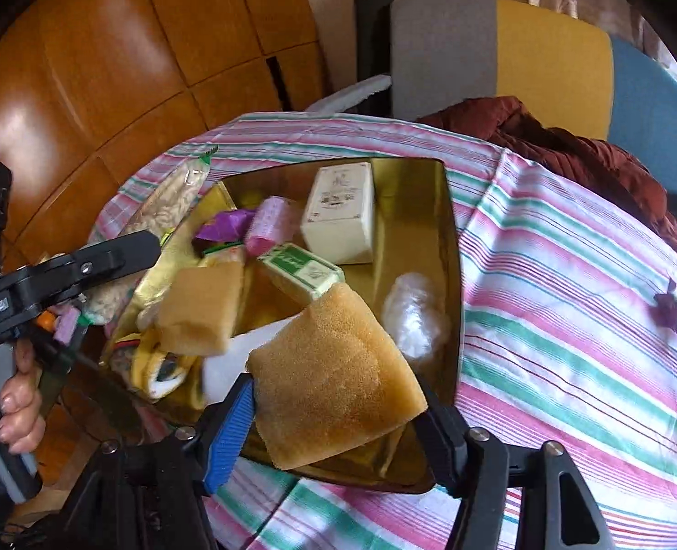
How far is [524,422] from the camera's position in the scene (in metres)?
0.138

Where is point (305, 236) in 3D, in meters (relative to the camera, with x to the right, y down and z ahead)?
(-0.027, -0.032, 0.232)

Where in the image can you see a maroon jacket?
[564, 139]

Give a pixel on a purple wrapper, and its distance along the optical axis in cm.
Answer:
(222, 223), 29.2 cm

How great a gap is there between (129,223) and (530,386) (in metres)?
0.265

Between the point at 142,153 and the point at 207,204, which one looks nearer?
the point at 207,204

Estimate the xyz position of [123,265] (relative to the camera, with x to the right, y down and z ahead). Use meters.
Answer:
(-0.098, -0.007, 0.100)

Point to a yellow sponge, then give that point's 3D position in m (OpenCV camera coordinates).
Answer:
[331,380], at (-0.002, 0.037, 0.093)

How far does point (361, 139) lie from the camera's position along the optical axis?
0.423 meters

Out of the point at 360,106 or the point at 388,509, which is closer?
the point at 388,509

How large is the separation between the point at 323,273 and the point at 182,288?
0.111m

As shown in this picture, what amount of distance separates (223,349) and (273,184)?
0.216 metres

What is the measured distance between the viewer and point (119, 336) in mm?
198

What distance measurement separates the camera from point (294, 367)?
0.330ft

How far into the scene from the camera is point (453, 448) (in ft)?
0.211

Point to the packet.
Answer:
(172, 198)

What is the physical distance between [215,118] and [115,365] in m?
0.990

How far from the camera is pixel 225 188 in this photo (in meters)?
0.335

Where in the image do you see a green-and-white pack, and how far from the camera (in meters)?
(300, 271), 0.216 meters

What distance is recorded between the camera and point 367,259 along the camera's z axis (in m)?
0.245

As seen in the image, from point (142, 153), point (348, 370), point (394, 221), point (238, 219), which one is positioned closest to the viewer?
point (348, 370)

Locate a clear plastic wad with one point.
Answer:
(416,319)

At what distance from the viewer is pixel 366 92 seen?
0.753 meters
